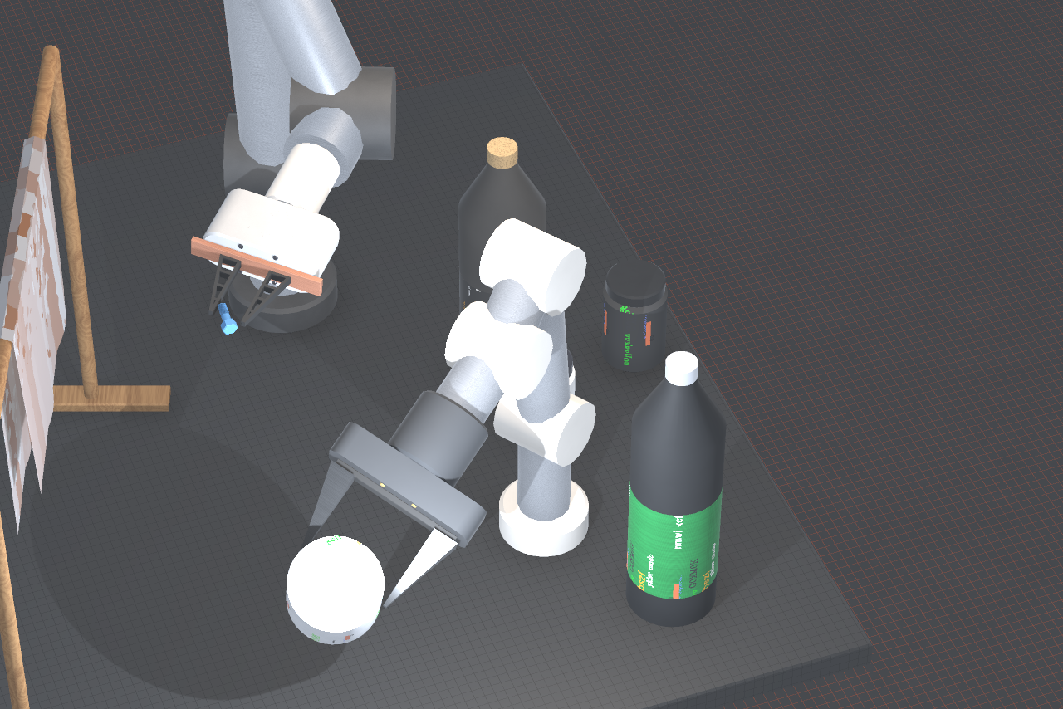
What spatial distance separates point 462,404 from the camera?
3026 millimetres

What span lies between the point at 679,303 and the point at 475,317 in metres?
1.767

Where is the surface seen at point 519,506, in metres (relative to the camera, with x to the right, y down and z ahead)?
(-0.012, 0.151, 3.306)

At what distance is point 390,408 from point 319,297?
0.515 ft

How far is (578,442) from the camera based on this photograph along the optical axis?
3.233 metres

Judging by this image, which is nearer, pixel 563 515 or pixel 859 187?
pixel 563 515

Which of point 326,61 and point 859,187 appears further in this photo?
point 859,187

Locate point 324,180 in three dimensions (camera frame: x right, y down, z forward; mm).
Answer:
(-194, -163, 3128)

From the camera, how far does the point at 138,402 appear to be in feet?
11.314

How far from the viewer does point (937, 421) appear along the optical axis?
4622 mm

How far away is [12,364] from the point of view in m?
2.976

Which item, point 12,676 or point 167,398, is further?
point 167,398

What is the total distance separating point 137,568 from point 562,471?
0.431 metres

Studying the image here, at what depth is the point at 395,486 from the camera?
9.842 ft

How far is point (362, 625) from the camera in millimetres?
2962

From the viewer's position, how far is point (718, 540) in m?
3.208

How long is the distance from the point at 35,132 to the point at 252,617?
53.0 cm

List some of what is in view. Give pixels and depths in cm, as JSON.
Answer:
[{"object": "bottle", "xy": [675, 498], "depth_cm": 311.9}, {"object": "bolt", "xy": [227, 321], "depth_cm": 301.7}]
